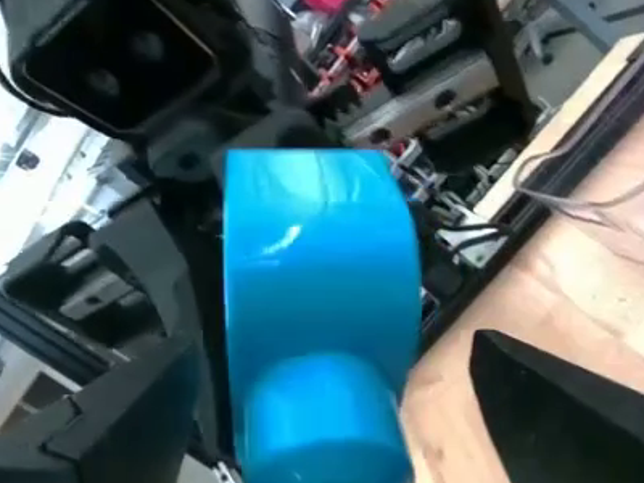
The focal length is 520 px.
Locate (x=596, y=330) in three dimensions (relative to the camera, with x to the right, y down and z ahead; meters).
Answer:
(0.221, 0.073, 0.432)

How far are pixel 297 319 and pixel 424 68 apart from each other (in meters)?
0.10

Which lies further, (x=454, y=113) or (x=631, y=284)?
(x=631, y=284)

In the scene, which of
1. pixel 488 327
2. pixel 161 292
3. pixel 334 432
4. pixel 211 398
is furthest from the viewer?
pixel 488 327

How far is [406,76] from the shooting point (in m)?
0.15

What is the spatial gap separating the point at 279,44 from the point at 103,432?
17.8 cm

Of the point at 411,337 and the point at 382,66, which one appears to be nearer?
the point at 411,337

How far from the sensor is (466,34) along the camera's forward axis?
14.8 centimetres

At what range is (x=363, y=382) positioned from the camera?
0.274 ft

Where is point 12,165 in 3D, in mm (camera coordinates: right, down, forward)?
(-2424, -600, 3891)

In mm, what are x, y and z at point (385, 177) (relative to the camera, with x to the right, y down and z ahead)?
(12, -12, 100)

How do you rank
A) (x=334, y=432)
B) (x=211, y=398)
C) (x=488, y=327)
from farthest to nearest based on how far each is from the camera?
(x=488, y=327)
(x=211, y=398)
(x=334, y=432)

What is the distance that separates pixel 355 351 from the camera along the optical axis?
8.7 centimetres

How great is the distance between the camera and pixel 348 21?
6.986ft

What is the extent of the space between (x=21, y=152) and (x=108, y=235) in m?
4.47

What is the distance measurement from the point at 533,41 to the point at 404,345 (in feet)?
13.36

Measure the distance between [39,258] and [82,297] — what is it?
0.073 feet

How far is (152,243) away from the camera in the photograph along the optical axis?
151 mm

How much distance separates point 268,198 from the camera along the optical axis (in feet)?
0.30

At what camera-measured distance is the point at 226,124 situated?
0.17m

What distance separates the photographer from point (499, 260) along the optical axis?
2.007 ft

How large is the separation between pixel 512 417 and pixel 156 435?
0.06 metres

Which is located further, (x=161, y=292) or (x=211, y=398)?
(x=161, y=292)
